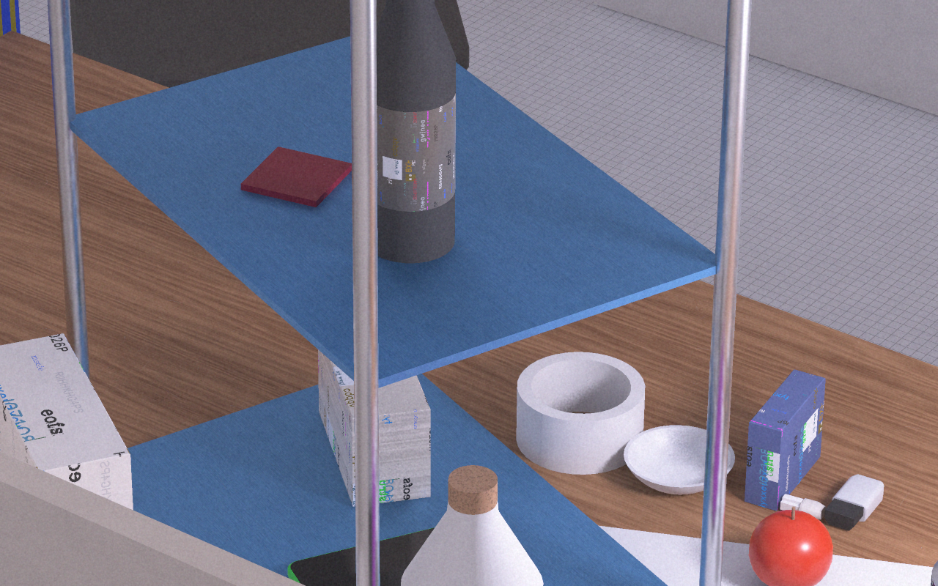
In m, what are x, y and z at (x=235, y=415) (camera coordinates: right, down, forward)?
(-0.180, 0.095, 2.863)

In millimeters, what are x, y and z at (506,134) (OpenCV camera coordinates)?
(26, -112, 2635)

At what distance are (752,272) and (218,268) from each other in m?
1.661

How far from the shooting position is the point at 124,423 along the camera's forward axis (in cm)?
286.4

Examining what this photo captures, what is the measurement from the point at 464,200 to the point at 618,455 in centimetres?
33.8

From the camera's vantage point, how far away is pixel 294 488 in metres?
2.779

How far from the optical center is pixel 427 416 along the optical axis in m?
2.731

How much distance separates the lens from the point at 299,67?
8.922ft

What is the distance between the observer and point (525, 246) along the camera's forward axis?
2.503 meters

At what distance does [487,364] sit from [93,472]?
0.536 m

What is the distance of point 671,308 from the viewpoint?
3.014 meters

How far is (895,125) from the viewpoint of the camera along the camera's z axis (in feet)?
16.244

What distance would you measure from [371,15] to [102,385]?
771 mm

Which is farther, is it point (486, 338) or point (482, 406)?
point (482, 406)

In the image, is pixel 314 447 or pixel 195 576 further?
pixel 314 447

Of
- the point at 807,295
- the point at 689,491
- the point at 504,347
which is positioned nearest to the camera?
the point at 689,491

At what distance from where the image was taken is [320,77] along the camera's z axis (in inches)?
106.54
